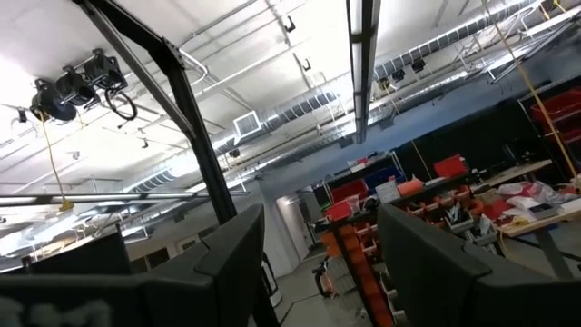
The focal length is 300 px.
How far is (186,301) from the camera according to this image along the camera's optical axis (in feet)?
0.152

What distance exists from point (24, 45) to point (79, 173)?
2392mm

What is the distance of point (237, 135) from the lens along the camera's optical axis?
4225 mm

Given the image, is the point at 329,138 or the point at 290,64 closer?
the point at 290,64

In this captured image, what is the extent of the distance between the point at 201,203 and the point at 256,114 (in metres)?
2.198

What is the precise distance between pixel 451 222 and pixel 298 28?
227.3 centimetres

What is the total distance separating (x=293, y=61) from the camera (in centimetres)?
353.3

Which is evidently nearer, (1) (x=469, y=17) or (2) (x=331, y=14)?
(2) (x=331, y=14)

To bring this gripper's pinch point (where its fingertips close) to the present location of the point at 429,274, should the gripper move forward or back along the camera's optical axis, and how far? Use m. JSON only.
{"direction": "back", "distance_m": 0.038}

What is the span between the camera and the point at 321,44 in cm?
337.0

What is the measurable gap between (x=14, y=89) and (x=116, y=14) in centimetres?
260.8

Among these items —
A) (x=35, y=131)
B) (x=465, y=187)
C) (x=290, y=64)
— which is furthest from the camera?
(x=290, y=64)

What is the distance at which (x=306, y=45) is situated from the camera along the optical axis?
3.315m

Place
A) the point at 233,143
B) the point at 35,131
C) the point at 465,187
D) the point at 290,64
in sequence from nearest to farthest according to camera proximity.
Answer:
the point at 465,187 < the point at 35,131 < the point at 290,64 < the point at 233,143

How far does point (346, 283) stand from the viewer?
2.625m

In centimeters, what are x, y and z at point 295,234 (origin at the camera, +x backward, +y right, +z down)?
(-544.6, 7.1, 128.9)

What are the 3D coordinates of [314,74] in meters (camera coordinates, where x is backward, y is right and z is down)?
(-3.967, 0.310, -1.218)

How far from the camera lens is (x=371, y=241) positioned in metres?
2.210

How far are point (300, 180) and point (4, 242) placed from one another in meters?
4.597

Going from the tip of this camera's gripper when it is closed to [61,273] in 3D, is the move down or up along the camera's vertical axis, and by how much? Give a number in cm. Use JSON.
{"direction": "down", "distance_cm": 62.4}

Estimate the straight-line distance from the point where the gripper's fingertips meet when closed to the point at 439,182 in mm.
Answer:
2168

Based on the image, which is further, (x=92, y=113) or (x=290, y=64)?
(x=290, y=64)

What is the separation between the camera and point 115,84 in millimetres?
2385

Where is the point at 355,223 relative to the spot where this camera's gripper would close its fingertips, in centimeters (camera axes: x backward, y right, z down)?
(-216.7, 48.3, 43.7)

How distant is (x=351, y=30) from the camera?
6.153 feet

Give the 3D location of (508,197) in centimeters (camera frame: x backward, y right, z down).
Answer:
(-226.5, 169.1, 25.2)

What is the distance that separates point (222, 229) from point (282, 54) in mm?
3351
